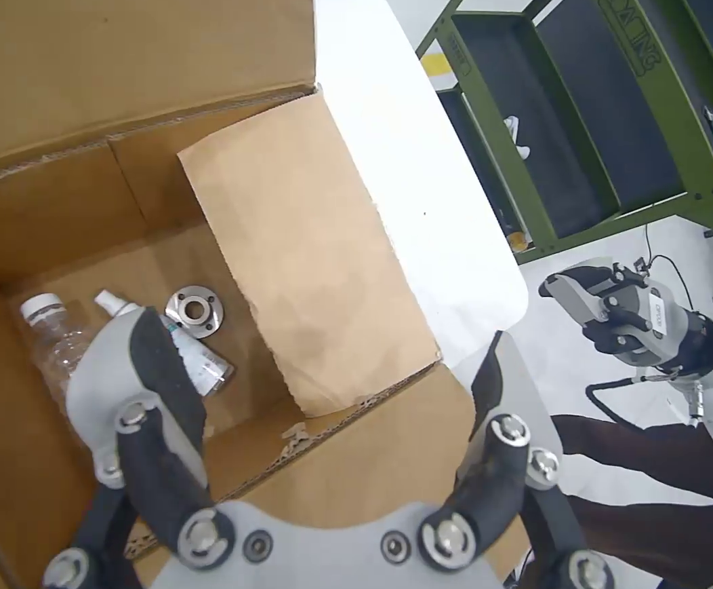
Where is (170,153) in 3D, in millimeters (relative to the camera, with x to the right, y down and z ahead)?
(-137, -104, 232)

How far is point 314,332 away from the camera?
0.235 metres

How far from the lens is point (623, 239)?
6.034ft

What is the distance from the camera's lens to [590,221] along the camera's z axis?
3.142ft

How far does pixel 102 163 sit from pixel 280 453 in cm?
23.0

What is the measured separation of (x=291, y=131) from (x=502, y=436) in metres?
0.244

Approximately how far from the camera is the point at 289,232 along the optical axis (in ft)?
0.784

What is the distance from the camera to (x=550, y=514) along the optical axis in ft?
0.240

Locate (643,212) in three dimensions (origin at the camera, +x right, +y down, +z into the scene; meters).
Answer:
(0.556, -0.159, 0.648)

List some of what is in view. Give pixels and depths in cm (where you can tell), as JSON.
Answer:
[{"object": "clear plastic bottle", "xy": [53, 345]}, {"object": "white tube", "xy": [196, 359], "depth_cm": 29.5}, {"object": "round metal flange", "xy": [196, 309], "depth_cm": 32.8}]

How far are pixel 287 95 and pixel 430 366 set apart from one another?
23.3cm

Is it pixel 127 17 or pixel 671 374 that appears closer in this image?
pixel 127 17

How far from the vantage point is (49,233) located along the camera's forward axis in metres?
0.237

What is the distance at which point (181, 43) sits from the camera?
188 mm

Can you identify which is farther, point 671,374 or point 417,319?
point 671,374

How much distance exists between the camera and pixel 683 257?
2012 millimetres

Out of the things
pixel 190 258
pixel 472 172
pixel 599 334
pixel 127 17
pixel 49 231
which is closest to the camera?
pixel 127 17

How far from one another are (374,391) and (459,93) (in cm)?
122.9
